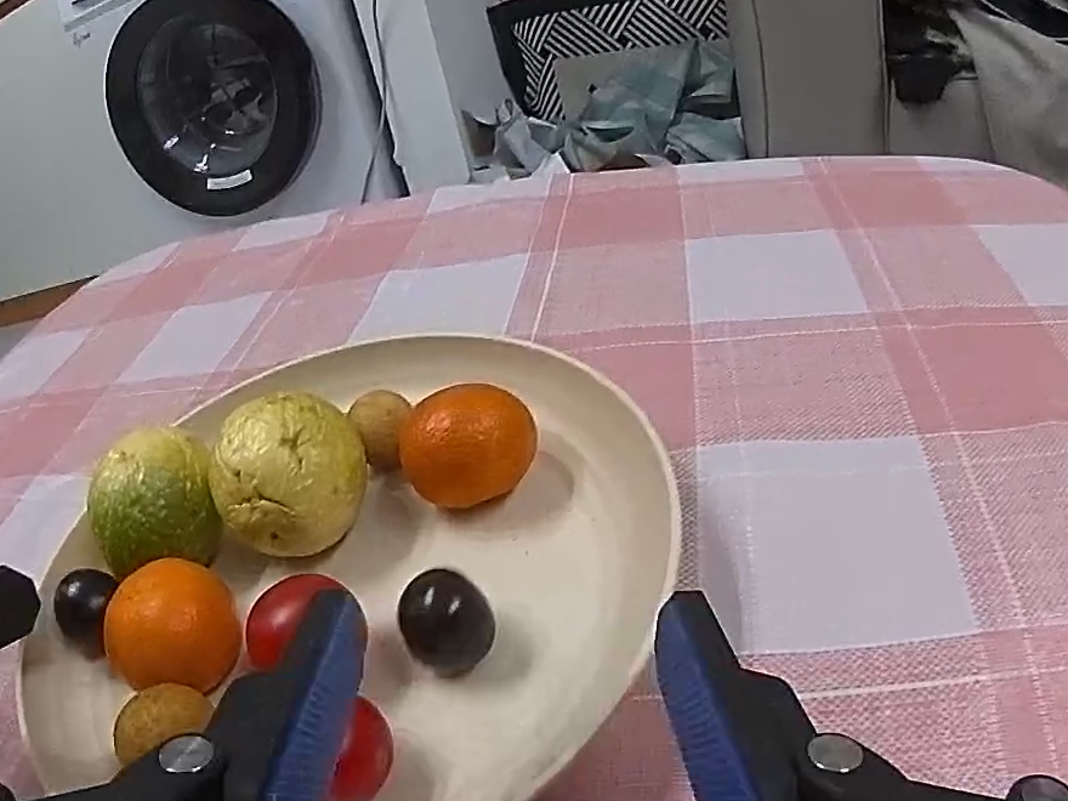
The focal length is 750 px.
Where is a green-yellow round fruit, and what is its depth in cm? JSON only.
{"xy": [288, 464], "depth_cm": 19.6}
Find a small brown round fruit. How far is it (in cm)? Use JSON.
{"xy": [166, 711], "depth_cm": 15.5}
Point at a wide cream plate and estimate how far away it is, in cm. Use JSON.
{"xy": [571, 557], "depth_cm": 20.0}
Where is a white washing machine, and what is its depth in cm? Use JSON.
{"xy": [214, 15], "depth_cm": 111.0}
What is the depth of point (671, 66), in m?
1.54
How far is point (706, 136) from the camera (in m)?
1.46
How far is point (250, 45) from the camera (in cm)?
130.9
